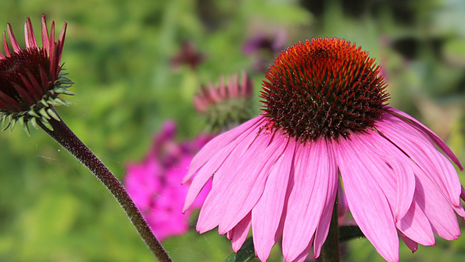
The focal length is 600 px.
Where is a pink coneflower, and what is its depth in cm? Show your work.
Pixel: (313, 157)
Opposite edges: (194, 157), (461, 168)
Apparent size = √((461 − 194)² + (168 − 157)²) = 267 px
Actual size ≈ 7.3 cm
Depth = focal length × actual size / apparent size = 600 × 7.3 / 267 = 16.4 cm
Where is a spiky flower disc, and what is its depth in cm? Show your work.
Pixel: (324, 90)
Opposite edges: (261, 95), (385, 85)
Apparent size = √((385 − 261)² + (95 − 85)²) = 124 px
Actual size ≈ 3.8 cm
Depth = focal length × actual size / apparent size = 600 × 3.8 / 124 = 18.4 cm
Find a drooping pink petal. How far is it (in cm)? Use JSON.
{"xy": [367, 201], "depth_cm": 15.3}
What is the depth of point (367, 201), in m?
0.153
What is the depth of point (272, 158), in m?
0.172
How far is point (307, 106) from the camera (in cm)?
18.4
